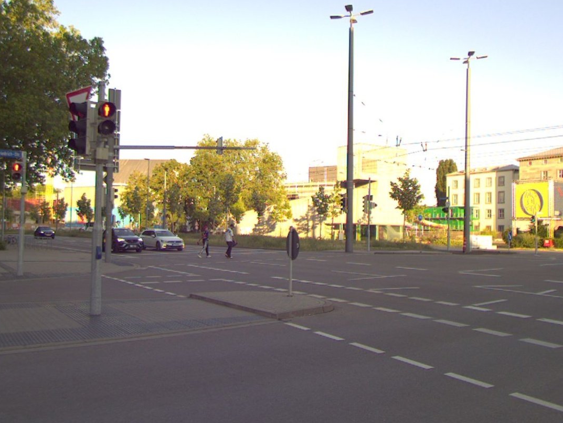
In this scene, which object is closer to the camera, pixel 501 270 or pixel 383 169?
pixel 501 270

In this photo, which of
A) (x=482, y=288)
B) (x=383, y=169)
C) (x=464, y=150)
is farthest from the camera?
(x=383, y=169)

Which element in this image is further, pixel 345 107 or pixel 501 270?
pixel 345 107

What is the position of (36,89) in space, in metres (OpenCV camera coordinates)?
(-14.29, -6.87, 29.06)

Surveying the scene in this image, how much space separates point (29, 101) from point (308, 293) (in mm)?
23400

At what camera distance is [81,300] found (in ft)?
29.2

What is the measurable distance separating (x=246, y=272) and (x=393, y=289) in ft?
17.0

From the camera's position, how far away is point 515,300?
10425 mm

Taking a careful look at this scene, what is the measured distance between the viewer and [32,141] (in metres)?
40.3

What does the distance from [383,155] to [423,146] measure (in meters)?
39.2

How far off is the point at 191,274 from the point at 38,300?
21.4 feet

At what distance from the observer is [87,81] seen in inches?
318

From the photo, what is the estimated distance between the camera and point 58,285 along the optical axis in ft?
37.8

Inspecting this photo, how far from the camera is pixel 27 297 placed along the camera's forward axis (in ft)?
29.7

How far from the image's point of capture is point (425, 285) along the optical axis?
12638 mm

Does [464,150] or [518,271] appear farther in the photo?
[464,150]

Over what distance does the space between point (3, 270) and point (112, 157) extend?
30.9ft

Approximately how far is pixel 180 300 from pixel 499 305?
228 inches

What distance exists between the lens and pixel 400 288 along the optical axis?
1212 cm

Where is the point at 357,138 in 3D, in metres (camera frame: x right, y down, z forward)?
(10.43, -9.76, 73.45)

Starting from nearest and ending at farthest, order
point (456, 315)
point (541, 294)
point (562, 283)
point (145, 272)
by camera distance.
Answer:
point (456, 315) < point (541, 294) < point (562, 283) < point (145, 272)

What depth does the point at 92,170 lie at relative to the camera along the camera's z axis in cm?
798

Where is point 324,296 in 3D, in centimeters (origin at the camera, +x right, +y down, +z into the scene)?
(77, 149, 953)
